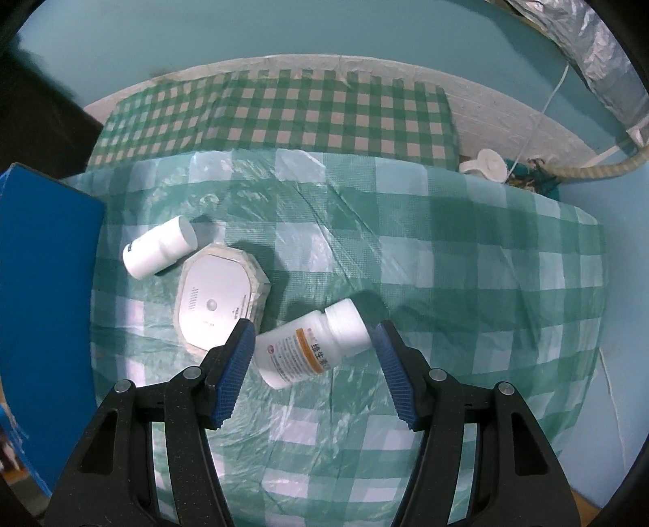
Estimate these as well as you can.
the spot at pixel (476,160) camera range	59cm
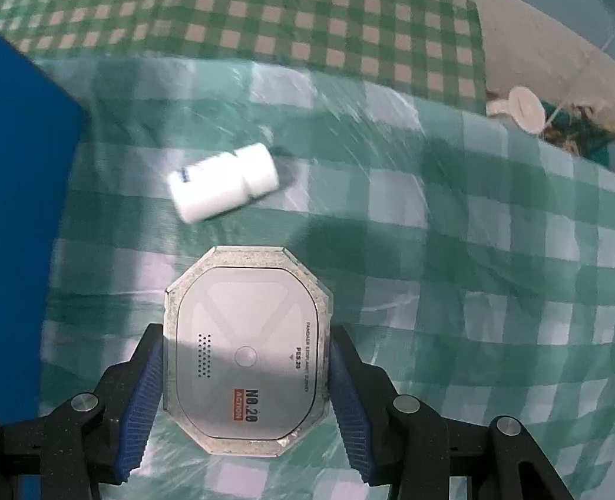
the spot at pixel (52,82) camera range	14cm
